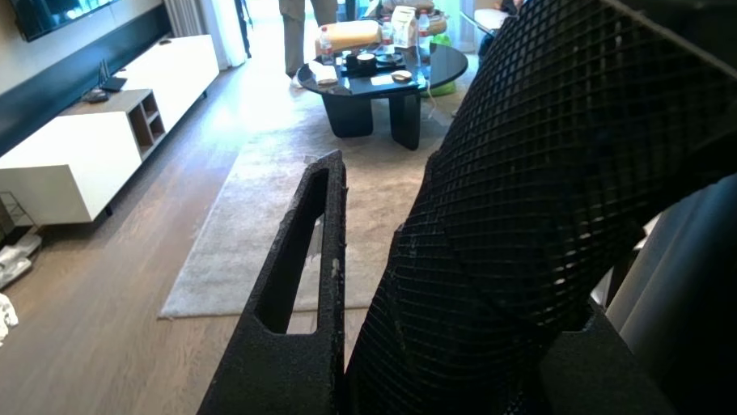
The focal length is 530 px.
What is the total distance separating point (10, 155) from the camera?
7.765 ft

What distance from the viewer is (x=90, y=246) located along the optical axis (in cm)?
241.8

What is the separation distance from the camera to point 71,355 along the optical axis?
1850 mm

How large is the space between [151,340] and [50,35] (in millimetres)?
1933

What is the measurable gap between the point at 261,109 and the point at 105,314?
198.2 centimetres

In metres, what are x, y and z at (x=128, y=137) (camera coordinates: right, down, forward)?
(-1.293, -0.375, 2.744)

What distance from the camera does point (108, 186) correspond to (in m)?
2.542

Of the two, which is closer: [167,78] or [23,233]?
[23,233]

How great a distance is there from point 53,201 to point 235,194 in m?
0.837

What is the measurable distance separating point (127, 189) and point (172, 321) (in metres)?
1.205

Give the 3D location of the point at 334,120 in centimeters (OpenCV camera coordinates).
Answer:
(-20.3, -51.0, 303.6)

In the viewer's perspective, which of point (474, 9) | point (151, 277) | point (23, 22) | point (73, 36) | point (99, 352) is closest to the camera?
point (99, 352)

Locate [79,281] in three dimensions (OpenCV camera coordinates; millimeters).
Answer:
(-1240, 319, 2195)

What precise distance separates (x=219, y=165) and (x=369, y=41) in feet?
3.663

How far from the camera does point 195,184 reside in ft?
9.230

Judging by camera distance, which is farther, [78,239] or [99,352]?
[78,239]

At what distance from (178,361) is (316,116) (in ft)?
6.633

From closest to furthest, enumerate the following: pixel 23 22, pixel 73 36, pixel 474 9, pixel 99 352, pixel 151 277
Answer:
pixel 99 352 → pixel 151 277 → pixel 23 22 → pixel 73 36 → pixel 474 9

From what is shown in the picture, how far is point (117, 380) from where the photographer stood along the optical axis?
1735 mm

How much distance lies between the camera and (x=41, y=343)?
1.918 m

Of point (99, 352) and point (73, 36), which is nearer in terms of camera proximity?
point (99, 352)

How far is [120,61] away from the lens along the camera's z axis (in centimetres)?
343.1

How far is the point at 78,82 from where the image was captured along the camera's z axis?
2976 mm
